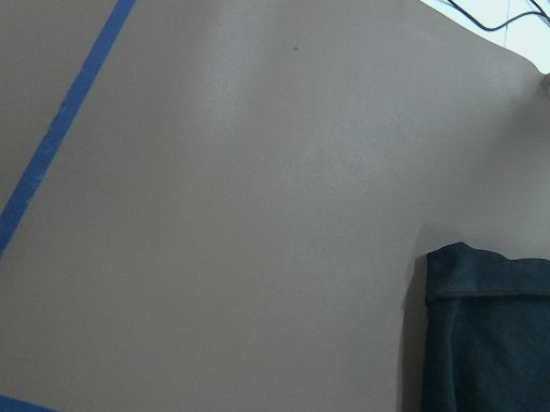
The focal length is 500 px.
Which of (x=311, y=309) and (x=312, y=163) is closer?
(x=311, y=309)

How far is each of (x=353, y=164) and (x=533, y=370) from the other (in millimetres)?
205

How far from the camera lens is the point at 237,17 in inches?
14.47

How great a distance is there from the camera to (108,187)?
0.29 m

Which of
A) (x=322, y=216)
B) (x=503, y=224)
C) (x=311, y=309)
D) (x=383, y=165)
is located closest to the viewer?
(x=311, y=309)

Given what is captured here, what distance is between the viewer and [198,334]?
28.9 centimetres

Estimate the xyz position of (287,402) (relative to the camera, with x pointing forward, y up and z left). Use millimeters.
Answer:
(297, -117, -7)

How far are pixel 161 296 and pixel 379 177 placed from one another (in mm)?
182

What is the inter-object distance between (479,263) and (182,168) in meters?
0.22

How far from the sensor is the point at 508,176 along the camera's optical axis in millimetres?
428

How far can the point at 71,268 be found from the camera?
0.27m

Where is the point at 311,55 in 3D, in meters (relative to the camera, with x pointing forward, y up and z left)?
(0.384, 0.115, -0.027)

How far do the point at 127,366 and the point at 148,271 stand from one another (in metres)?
0.05

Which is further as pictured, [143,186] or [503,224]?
[503,224]

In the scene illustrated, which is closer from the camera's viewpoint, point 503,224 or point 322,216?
point 322,216

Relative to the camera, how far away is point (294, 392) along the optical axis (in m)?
0.30

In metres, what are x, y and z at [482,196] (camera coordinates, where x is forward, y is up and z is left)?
(0.409, 0.007, -0.169)

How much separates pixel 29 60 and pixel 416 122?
11.10 inches

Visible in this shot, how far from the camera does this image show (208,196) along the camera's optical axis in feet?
1.04

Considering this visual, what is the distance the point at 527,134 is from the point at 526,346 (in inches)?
7.57

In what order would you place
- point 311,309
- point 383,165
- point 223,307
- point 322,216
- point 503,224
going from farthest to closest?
point 503,224, point 383,165, point 322,216, point 311,309, point 223,307

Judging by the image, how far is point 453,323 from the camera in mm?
347

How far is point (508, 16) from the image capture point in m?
0.68
